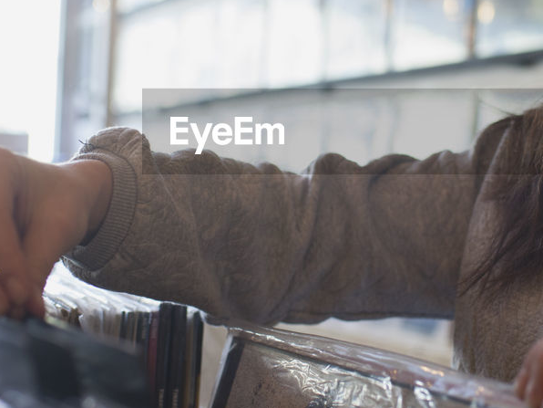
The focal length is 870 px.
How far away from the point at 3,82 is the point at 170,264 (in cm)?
484

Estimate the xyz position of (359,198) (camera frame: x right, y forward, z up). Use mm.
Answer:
(102, 1005, 7)

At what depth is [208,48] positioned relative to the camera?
3.99m

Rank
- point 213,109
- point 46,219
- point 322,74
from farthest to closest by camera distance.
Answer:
1. point 213,109
2. point 322,74
3. point 46,219

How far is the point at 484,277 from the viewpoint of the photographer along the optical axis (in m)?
0.90

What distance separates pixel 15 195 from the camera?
68cm

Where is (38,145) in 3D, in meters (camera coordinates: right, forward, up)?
(-1.44, 5.47, 0.37)

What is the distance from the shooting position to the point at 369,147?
2841mm

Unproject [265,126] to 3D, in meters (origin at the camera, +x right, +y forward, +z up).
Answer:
(-0.02, 3.37, 0.30)

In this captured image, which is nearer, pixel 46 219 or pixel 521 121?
pixel 46 219

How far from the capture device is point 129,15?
4.81 m

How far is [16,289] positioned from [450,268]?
22.4 inches

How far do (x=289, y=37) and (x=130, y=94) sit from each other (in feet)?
5.52

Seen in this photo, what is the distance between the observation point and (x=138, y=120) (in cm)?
475

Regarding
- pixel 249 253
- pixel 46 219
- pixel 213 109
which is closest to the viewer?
pixel 46 219

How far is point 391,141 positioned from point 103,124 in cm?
258

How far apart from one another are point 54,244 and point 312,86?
97.8 inches

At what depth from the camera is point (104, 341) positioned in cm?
43

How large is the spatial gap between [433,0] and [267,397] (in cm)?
209

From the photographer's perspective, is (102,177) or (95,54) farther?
(95,54)

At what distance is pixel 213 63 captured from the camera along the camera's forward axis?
393 centimetres

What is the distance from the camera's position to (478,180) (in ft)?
3.32
